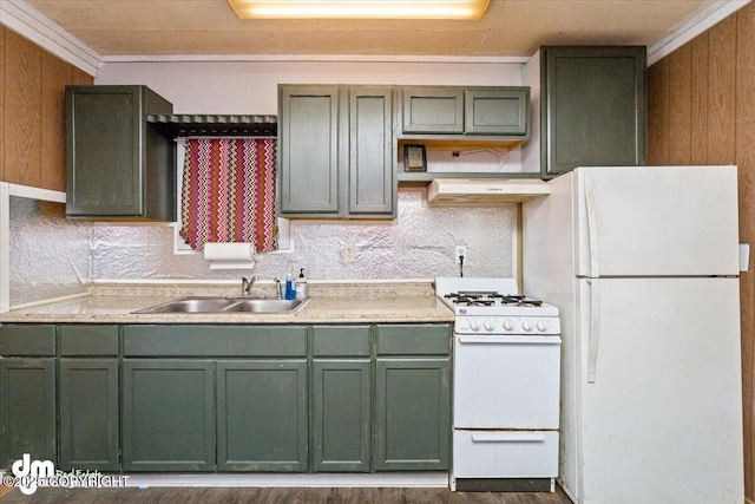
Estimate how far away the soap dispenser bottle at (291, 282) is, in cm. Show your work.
Edges: (290, 269), (290, 300)
True size ≈ 19.4 cm
Apparent size = 300 - 269 = 31 px
Focal length ≈ 440 px
Distance from the camera = focal length * true size / apparent size = 440 * 19.4 / 31 = 275.4 cm
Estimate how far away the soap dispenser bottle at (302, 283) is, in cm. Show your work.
Edges: (301, 267), (301, 299)
True size ≈ 20.1 cm
Apparent size = 299 - 267 = 32 px
Distance from the camera = focal length * true size / apparent size = 440 * 20.1 / 32 = 276.4 cm
